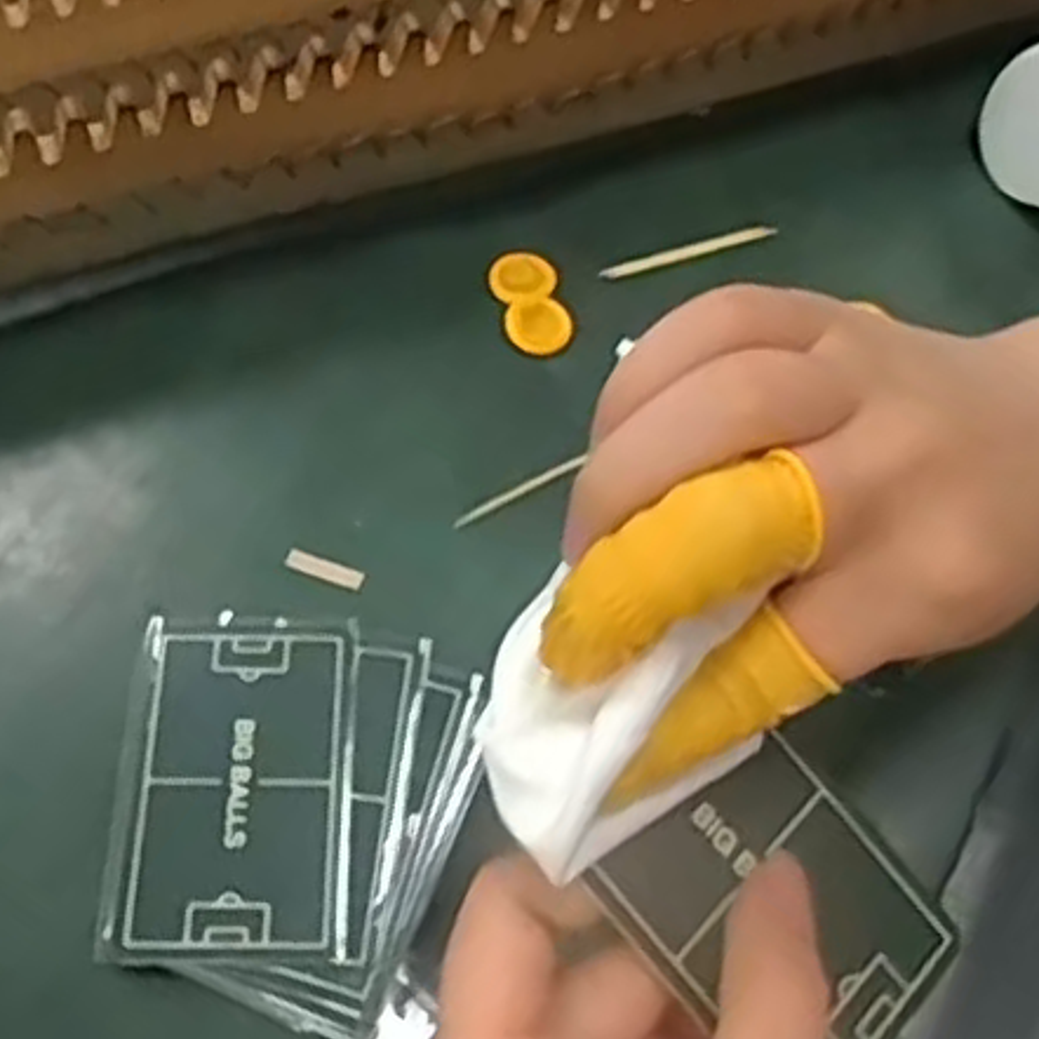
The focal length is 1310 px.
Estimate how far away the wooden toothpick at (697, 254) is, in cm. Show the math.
Edges: (599, 278), (775, 228)
Real size ≈ 6.1 cm
Apparent size = √((775 - 599)² + (278 - 228)²) = 183 px
Distance from the camera = focal length · real size / apparent size = 1310 · 6.1 / 183 = 43.7 cm
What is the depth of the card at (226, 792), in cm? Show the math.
Edges: (226, 618), (226, 960)
Real size ≈ 8.6 cm
Apparent size = 960 - 618 = 342 px
Distance from the camera = focal length · real size / apparent size = 1310 · 8.6 / 342 = 32.9 cm
